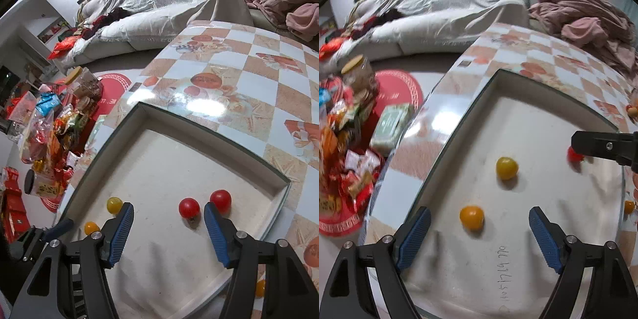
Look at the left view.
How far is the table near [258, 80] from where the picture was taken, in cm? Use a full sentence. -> In camera coordinates, the table near [258, 80] has a depth of 18.1 cm.
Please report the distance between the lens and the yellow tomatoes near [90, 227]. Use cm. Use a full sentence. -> From where the picture was taken, the yellow tomatoes near [90, 227] is about 17.4 cm away.
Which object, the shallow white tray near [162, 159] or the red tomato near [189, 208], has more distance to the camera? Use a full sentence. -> When the shallow white tray near [162, 159] and the red tomato near [189, 208] are compared by camera distance, the farther is the shallow white tray.
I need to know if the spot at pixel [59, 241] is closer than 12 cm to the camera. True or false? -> true
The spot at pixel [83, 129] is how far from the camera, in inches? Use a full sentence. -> The camera sees the spot at pixel [83, 129] at a depth of 19.9 in.
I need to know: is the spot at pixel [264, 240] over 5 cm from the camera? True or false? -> true
